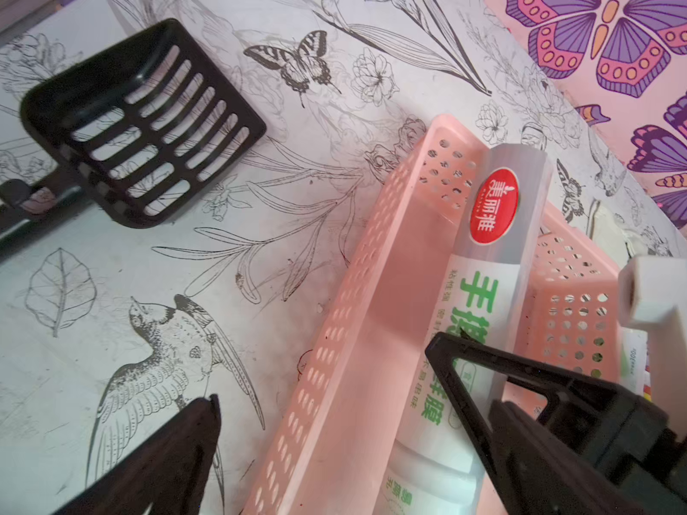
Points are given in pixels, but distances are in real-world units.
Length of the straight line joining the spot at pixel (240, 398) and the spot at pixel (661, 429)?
~217 mm

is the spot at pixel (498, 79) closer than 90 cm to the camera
yes

